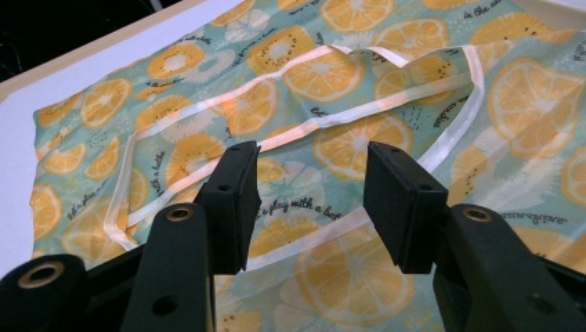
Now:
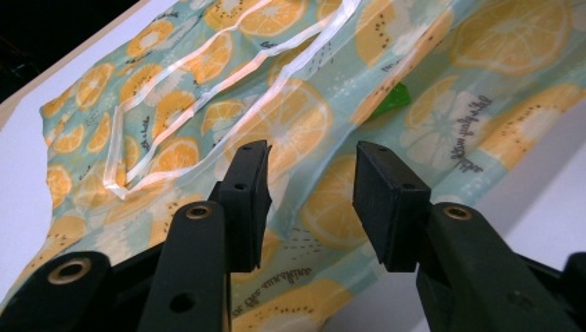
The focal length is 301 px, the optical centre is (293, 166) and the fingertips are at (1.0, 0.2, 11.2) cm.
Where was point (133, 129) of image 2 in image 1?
[143, 162]
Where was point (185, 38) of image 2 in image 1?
[223, 76]
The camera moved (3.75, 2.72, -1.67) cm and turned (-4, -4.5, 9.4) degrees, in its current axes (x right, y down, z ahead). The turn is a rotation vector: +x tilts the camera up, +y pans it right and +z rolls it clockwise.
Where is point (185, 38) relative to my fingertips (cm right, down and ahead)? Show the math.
Same point in image 1: (223, 76)
Lens distortion: small
With the camera's turn undone = (223, 76) rotated by (4, 4.5, -9.4) degrees = (231, 65)
Shift in x = 231 - 185 = 46 px
Pixels from centre = 231 - 293 = -62 px
Depth = (focal length * move right - pixels from centre * move ahead) / shift = (301 * 3.75 - (-62) * (-1.67)) / 46 = (1128.75 - 103.54) / 46 = 1025.21 / 46 = 22.3 cm
Right of the camera = (x - centre x) * depth / focal length = (185 - 293) * 22.3 / 301 = -8.0 cm
Down from the camera = (y - centre y) * depth / focal length = (38 - 166) * 22.3 / 301 = -9.5 cm
Offset = (right, down, depth) - fingertips = (-8.0, -9.5, 22.3) - (1.0, 0.2, 11.2) = (-9.0, -9.7, 11.1) cm
Between the fingers? no
